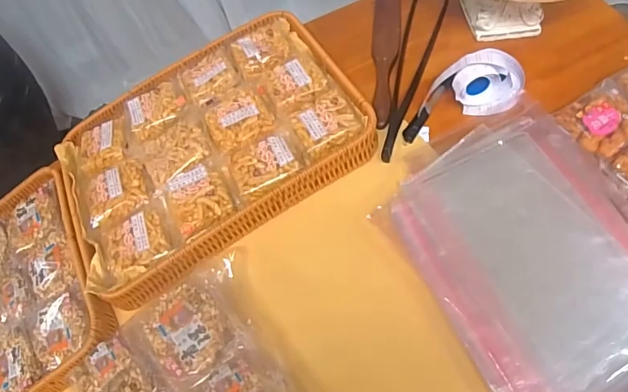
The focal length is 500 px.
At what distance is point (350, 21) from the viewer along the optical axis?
629 mm

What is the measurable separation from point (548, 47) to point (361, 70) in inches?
9.54

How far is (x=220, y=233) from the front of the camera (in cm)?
48.4

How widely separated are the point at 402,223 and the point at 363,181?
0.060m

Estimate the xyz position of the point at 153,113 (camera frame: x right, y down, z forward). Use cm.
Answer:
(-19.6, -9.4, 56.5)

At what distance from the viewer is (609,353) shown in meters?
0.367

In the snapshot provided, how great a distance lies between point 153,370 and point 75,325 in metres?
0.113

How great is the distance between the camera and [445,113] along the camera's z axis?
53.6 centimetres

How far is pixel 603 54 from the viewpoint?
0.549m

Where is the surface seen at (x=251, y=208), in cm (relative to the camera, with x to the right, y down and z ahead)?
(-6.3, 1.2, 48.7)

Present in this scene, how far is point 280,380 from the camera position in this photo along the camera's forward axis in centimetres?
39.8

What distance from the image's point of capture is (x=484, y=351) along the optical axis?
39.8 centimetres

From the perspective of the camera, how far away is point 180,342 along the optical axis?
0.417 m

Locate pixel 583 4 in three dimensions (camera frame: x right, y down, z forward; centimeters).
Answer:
(37.9, -28.6, 60.7)

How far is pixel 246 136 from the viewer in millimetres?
535
